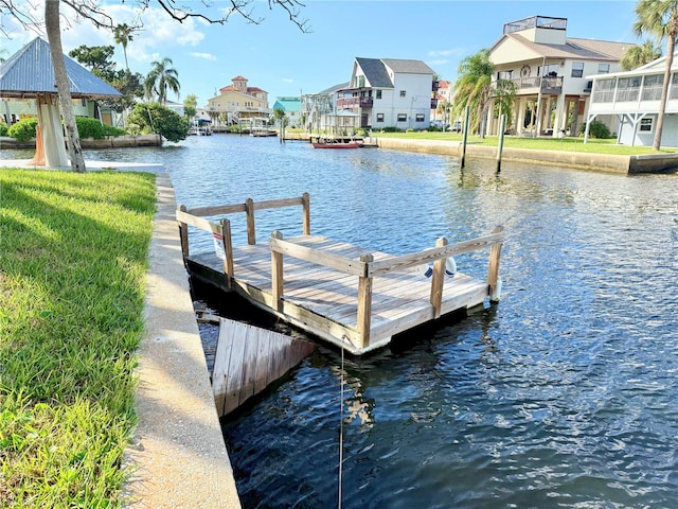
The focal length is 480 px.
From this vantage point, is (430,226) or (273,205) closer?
(273,205)

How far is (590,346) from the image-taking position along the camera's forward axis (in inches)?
263

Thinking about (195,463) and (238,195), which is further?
(238,195)

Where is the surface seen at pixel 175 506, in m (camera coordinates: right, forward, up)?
(-0.86, 2.54, -1.33)

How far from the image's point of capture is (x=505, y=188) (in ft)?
71.8

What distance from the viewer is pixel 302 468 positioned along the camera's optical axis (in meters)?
4.25

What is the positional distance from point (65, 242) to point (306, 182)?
717 inches

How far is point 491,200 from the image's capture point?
733 inches

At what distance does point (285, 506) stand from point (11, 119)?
5679 cm

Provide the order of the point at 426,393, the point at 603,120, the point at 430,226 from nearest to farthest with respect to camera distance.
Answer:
the point at 426,393 < the point at 430,226 < the point at 603,120

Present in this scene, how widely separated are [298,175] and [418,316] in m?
21.7

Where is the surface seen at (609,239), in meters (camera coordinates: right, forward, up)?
(7.13, 12.69, 0.40)

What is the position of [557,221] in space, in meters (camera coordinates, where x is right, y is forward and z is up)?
(6.79, 14.95, 1.04)

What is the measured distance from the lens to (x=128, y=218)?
8641 millimetres

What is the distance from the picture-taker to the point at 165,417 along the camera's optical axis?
3.26 meters

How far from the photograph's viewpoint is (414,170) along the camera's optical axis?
2947 centimetres

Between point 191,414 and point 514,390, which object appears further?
point 514,390

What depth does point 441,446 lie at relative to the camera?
4.60 m

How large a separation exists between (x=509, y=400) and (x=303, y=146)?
50615 mm

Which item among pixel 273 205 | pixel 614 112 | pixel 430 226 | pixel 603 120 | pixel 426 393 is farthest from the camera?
pixel 603 120

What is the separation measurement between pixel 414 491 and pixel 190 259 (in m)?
5.96

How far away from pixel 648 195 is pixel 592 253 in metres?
10.6

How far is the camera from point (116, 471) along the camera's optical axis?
2.66m
